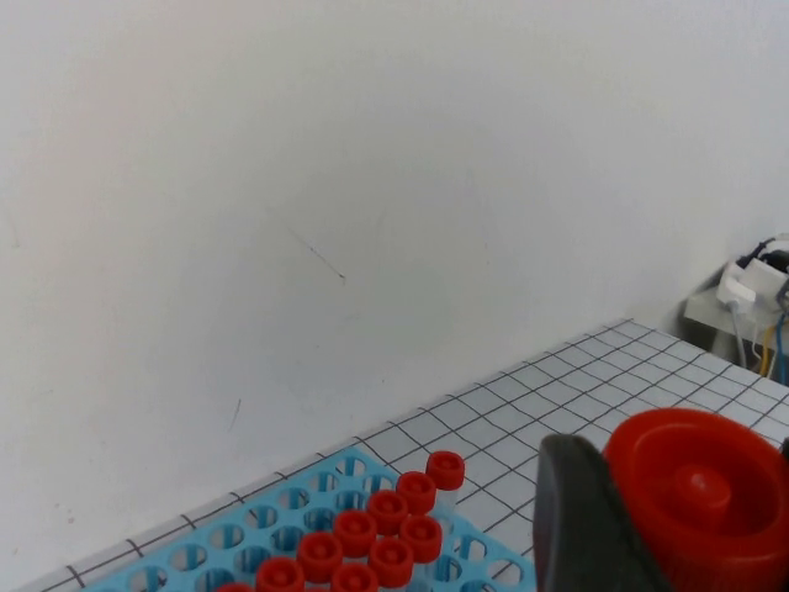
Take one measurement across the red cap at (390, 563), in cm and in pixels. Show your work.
Real size: about 2.9 cm
Edges: (369, 563), (413, 563)
Size in pixels = 413 - 369 = 44 px
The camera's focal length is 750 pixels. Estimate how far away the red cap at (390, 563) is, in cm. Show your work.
Distance from the camera = focal length * real size / size in pixels = 750 * 2.9 / 44 = 49.4 cm
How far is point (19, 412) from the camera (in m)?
0.53
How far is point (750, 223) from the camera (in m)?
1.29
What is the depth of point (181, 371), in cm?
59.8
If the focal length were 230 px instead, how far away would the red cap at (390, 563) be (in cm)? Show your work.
Distance from the camera = focal length * real size / size in pixels = 230 * 2.9 / 44 = 15.2 cm
